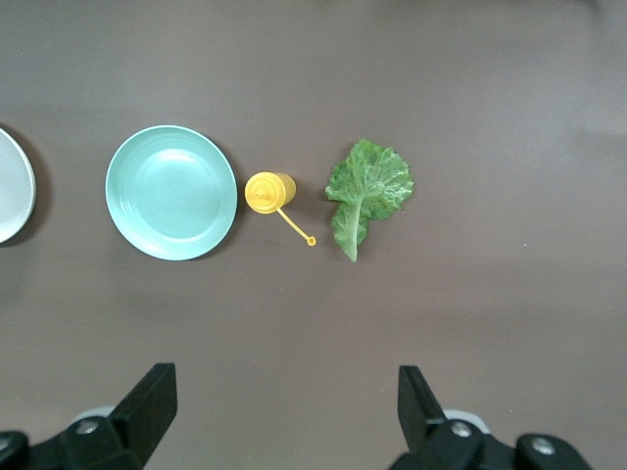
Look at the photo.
Prompt: If a caption for this image read 'the green lettuce leaf is on the left, the yellow squeeze bottle at (268, 191) is on the right', would the caption contain an error?
Response: Yes

Prompt: Along the camera's left-right direction, which way would the yellow squeeze bottle at (268, 191) have to move to get closer to the green lettuce leaf: right or left?
Response: Right

